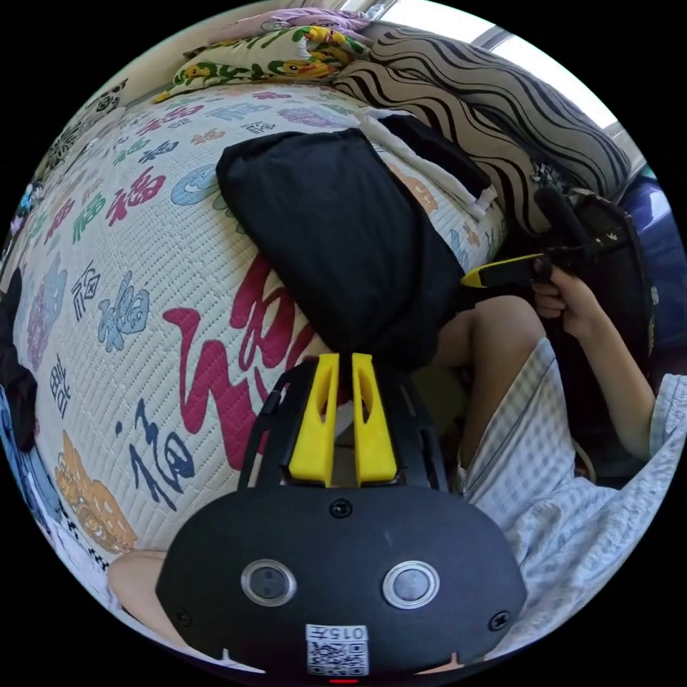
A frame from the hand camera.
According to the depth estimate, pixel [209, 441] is 14.9 cm from the camera.
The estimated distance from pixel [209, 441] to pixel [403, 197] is 38.8 cm.
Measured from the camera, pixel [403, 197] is 24.0 cm away.
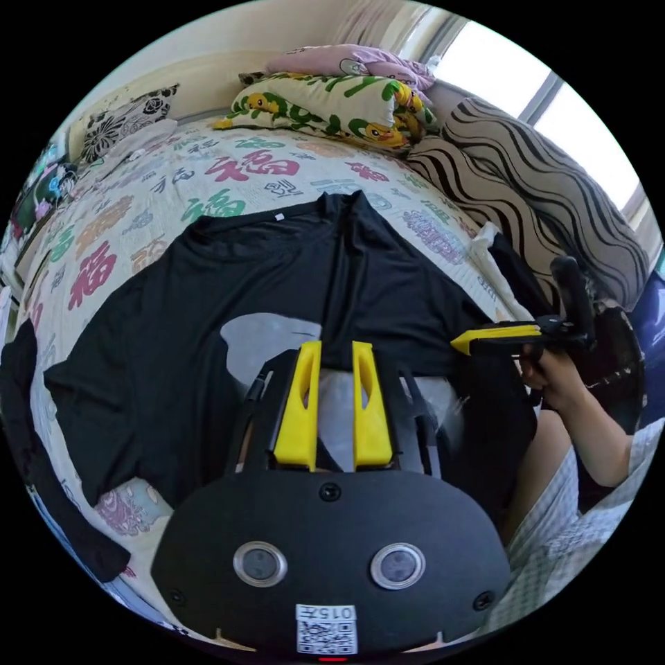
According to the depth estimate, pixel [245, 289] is 20.2 cm from the camera.
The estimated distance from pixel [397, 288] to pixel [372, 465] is 23.9 cm.
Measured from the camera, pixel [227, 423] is 15.5 cm away.
